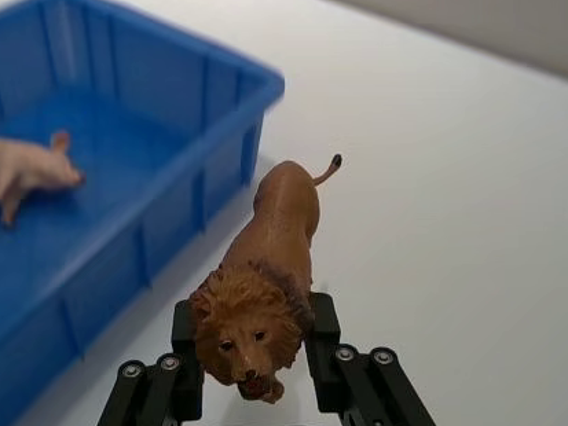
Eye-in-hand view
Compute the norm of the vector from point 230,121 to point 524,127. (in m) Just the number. 0.256
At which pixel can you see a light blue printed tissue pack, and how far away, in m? Can't see any light blue printed tissue pack.
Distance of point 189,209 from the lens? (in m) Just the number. 0.278
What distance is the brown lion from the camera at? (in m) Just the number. 0.158
